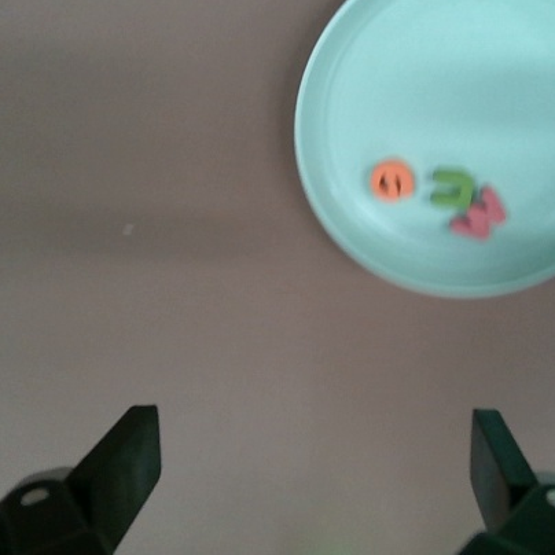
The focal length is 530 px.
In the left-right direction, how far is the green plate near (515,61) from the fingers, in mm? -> 100 millimetres right
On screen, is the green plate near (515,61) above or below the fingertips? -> above
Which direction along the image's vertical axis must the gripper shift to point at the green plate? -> up
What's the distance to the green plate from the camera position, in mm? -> 289 millimetres
